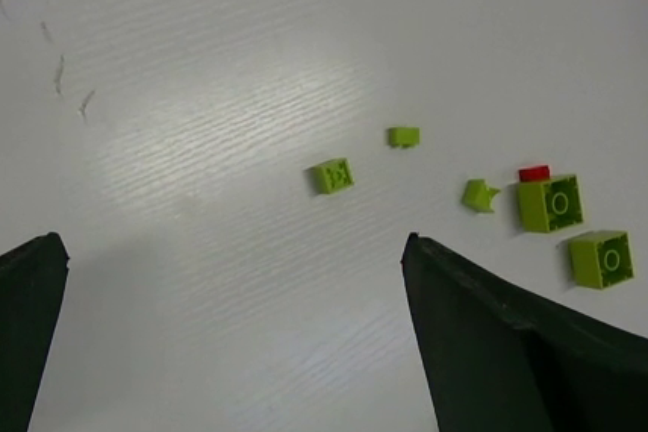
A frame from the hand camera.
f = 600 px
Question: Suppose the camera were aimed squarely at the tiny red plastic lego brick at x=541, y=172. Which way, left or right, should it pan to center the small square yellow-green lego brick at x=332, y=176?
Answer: left

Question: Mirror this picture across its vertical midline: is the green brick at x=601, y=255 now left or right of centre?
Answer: left

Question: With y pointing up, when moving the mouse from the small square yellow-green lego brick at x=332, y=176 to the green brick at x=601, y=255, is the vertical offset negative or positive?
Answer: negative

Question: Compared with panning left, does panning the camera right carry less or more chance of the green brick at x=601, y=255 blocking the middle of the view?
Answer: more

